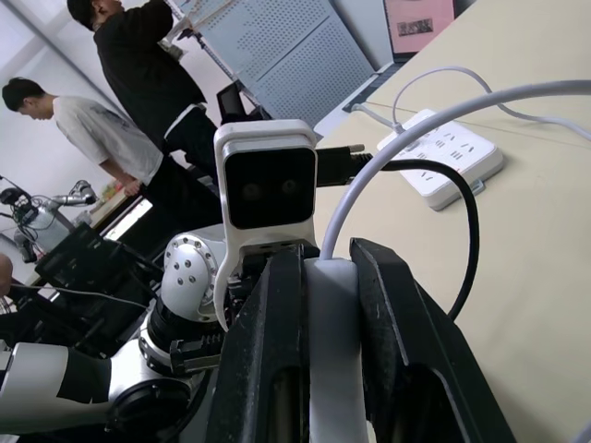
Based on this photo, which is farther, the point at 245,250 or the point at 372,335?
the point at 245,250

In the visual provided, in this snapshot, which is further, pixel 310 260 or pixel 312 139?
pixel 312 139

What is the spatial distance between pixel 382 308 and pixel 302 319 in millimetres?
16

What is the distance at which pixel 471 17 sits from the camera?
0.66 meters

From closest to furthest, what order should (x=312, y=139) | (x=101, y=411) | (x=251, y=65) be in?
(x=312, y=139), (x=101, y=411), (x=251, y=65)

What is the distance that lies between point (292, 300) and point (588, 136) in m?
0.38

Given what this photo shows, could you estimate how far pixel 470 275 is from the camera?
0.704ft

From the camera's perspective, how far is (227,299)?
192mm

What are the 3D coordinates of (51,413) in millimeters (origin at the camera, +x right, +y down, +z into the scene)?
(-178, 143, 268)

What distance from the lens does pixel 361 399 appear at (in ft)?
0.28

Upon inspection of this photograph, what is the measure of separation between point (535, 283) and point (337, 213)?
0.819ft

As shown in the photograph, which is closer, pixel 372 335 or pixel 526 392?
pixel 372 335

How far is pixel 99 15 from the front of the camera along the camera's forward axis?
132.4 centimetres

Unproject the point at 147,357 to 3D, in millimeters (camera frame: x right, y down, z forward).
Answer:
(-114, 108, 287)

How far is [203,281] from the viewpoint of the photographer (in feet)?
0.83

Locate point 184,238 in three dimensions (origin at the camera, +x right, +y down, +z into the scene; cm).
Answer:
(-7.6, 1.2, 26.1)

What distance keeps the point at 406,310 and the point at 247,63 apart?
50.19 inches

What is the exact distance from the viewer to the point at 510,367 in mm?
244

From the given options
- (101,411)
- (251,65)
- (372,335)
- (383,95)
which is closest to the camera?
(372,335)

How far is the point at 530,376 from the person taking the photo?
0.23 metres

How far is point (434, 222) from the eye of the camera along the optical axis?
1.238ft

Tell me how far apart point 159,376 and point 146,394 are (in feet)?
0.05

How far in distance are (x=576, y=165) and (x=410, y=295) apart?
0.34 metres
